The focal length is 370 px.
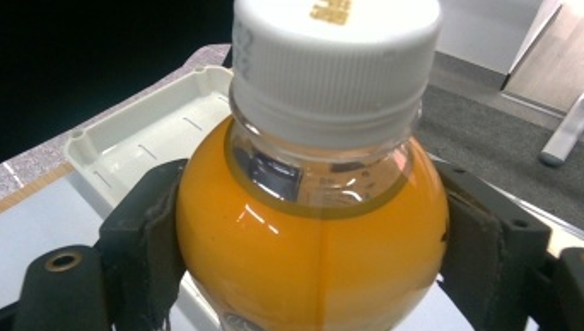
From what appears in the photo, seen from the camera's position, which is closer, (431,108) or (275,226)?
(275,226)

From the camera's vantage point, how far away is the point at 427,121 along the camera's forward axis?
1.415 metres

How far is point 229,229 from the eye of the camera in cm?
6.9

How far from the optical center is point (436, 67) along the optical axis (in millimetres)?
1647

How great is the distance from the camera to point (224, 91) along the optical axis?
1.543 ft

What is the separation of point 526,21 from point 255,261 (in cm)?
164.1

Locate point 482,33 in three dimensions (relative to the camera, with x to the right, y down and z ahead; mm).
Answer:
(744, -519, 1484)

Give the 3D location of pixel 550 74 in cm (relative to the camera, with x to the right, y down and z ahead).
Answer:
(109.3, -38.8, 161.9)

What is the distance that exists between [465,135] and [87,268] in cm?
146.6

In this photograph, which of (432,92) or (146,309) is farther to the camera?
(432,92)

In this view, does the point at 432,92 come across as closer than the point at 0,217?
No

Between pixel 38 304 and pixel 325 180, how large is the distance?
0.162ft

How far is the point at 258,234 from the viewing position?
68mm

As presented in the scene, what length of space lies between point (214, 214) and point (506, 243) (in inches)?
2.18

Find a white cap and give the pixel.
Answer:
(337, 40)

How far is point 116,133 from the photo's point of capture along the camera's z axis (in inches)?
15.94

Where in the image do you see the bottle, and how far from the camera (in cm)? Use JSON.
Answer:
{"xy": [313, 258], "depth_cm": 6.7}

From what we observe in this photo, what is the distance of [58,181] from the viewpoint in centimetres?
37.6

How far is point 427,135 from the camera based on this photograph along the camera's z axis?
1369 millimetres
